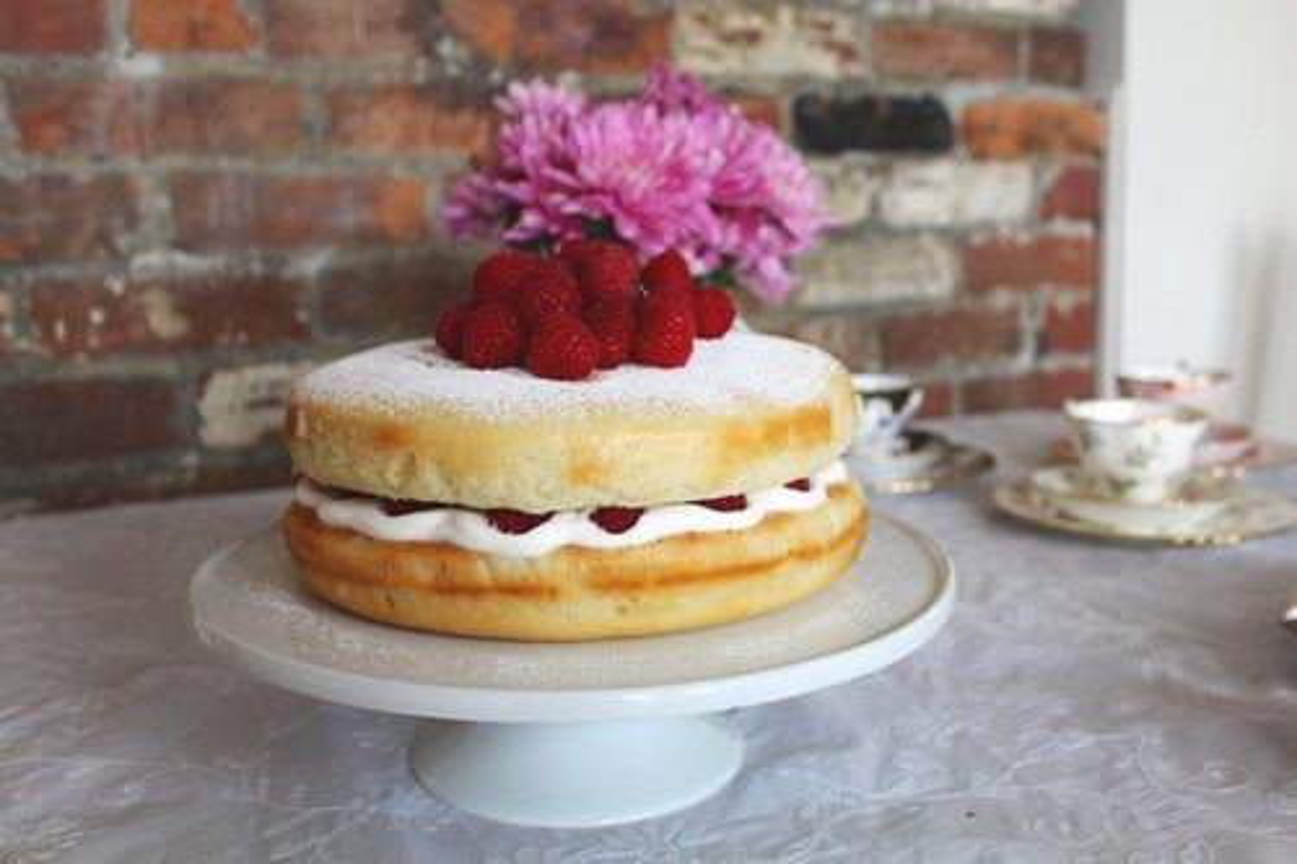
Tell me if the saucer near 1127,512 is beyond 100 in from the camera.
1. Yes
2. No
2. No
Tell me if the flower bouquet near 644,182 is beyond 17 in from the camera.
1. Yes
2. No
1. Yes
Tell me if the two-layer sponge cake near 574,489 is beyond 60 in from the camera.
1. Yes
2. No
2. No
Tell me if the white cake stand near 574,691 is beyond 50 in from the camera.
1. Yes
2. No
2. No
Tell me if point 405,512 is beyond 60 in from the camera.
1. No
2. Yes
1. No
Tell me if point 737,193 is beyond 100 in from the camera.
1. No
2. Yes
1. No
